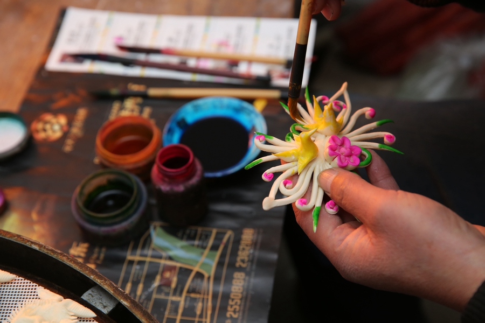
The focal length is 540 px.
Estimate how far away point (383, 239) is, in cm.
32.6
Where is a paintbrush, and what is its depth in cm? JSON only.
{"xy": [170, 66], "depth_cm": 53.8}
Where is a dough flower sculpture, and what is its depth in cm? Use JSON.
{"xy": [319, 150], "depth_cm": 37.1}
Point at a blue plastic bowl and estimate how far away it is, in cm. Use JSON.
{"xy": [217, 111], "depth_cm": 48.7}
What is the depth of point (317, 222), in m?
0.356
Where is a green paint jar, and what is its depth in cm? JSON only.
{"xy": [110, 206], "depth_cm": 43.8}
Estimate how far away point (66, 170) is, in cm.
48.4
